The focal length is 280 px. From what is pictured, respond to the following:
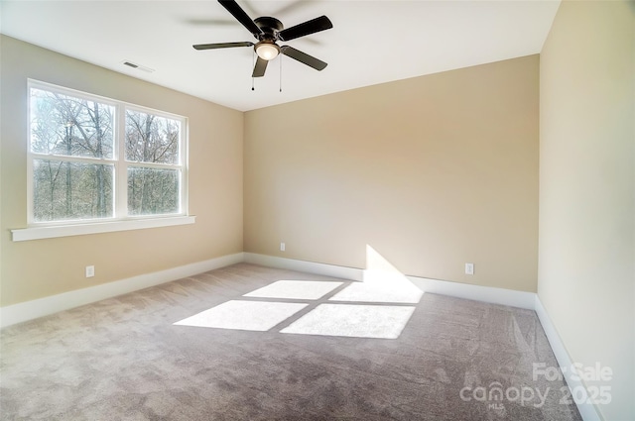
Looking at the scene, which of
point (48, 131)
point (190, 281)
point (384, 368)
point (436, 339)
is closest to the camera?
point (384, 368)

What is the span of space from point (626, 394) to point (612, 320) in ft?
1.02

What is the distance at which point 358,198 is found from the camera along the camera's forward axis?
4051 millimetres

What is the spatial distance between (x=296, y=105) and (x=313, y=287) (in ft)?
9.40

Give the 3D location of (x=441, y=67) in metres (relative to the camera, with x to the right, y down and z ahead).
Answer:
(1.45, -1.68, 3.30)

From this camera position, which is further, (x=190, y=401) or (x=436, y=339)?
(x=436, y=339)

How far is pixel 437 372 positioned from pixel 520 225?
1.97 m

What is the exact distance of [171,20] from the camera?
2398 millimetres

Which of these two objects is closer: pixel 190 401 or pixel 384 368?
pixel 190 401

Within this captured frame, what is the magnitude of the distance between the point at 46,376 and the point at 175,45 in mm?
2945

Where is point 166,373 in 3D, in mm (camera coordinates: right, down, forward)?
(-1051, 1138, 1952)

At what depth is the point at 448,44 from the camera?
9.04 ft

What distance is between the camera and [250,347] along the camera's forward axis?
2320 millimetres

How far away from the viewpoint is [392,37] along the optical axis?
8.63ft

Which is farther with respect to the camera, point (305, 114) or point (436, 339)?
point (305, 114)

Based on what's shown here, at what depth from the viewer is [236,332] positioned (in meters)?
2.56

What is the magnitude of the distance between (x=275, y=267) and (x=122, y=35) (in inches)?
141

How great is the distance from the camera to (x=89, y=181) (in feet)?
10.7

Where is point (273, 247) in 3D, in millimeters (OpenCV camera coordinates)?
(-771, 641, 4906)

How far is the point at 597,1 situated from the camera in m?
1.53

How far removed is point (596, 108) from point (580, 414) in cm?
172

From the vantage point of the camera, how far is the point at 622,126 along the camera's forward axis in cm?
126

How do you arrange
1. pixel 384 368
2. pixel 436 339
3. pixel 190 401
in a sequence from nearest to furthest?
pixel 190 401 < pixel 384 368 < pixel 436 339
